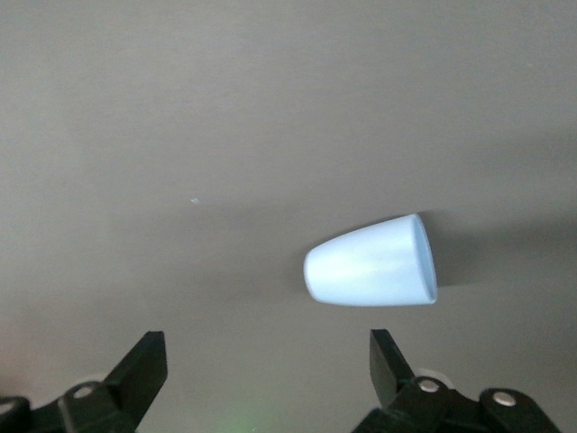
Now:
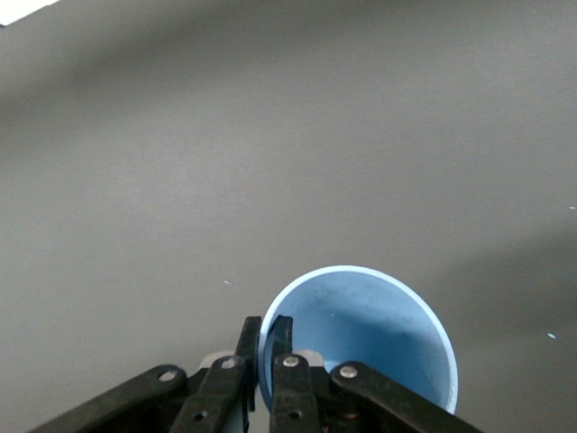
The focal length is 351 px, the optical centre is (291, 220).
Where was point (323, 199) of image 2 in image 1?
[321, 105]
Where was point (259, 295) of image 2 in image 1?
[234, 221]
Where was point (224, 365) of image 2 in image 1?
on the gripper
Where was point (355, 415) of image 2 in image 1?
on the gripper
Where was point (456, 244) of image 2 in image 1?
[502, 189]
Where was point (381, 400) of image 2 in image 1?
on the gripper
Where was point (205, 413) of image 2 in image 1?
on the gripper
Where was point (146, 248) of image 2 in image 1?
[102, 150]
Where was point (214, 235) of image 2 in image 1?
[179, 142]
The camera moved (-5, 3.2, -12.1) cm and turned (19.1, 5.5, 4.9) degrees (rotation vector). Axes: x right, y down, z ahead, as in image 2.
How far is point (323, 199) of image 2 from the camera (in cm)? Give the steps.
Match in image 1: (321, 105)
Lens distortion: small
Without the rotation = (321, 105) rotated by (-19.1, -5.5, -4.9) degrees = (282, 225)
Shift in x = 282 − 323 = -41 px
Pixels from centre = 282 − 291 = -9 px
Depth = (focal length × move right − pixels from centre × move ahead) / shift = (351 × (-5) − (-9) × (-12.1)) / (-41) = (-1755 − 108.9) / (-41) = -1863.9 / (-41) = 45.5 cm
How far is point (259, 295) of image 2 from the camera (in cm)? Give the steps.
Match in image 1: (234, 221)
Lens distortion: small
Without the rotation = (234, 221) rotated by (-19.1, -5.5, -4.9) degrees = (199, 351)
Shift in x = 199 − 259 = -60 px
Pixels from centre = 199 − 291 = -92 px
Depth = (focal length × move right − pixels from centre × move ahead) / shift = (351 × (-5) − (-92) × (-12.1)) / (-60) = (-1755 − 1113.2) / (-60) = -2868.2 / (-60) = 47.8 cm
